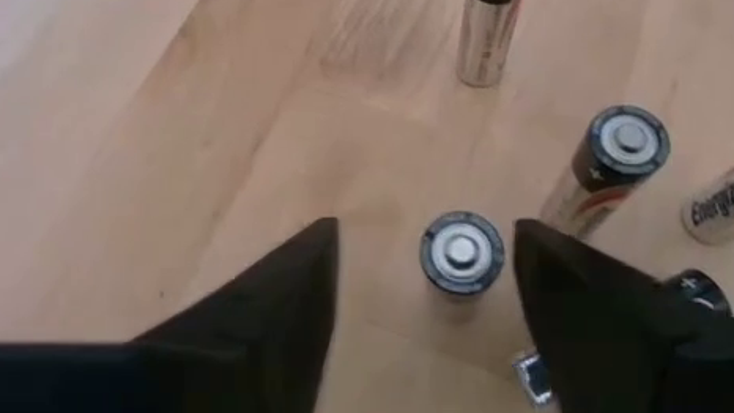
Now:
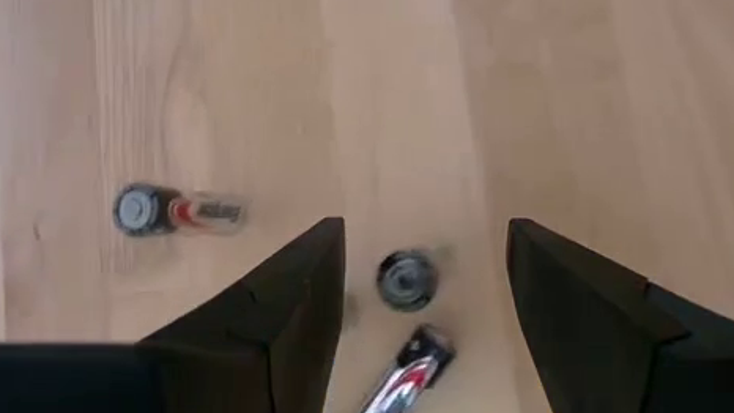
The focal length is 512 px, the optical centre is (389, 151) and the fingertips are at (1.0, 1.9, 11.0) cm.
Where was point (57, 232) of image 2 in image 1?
[273, 2]
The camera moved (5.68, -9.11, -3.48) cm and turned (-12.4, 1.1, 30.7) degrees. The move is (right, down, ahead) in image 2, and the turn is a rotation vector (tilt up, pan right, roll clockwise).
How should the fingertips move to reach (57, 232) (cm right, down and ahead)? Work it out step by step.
Match in image 1: (273, 2)
Lens distortion: small
With the camera's turn undone = (273, 2) rotated by (12.4, -1.1, -30.7) degrees = (159, -31)
Shift in y = -31 - 232 = -263 px
Pixels from centre = -31 - 151 = -182 px
Depth = (focal length · move down - pixels from centre · move ahead) / shift = (512 · (-9.11) - (-182) · (-3.48)) / (-263) = (-4664.32 - 633.36) / (-263) = -5297.68 / (-263) = 20.1 cm
Right of the camera ≈ -13.2 cm
Down from the camera ≈ 3.2 cm
From the fingertips = (right, down, depth) - fingertips = (-13.2, 3.2, 20.1) - (1.0, 1.9, 11.0) = (-14.2, 1.3, 9.1) cm
Between the fingers? no
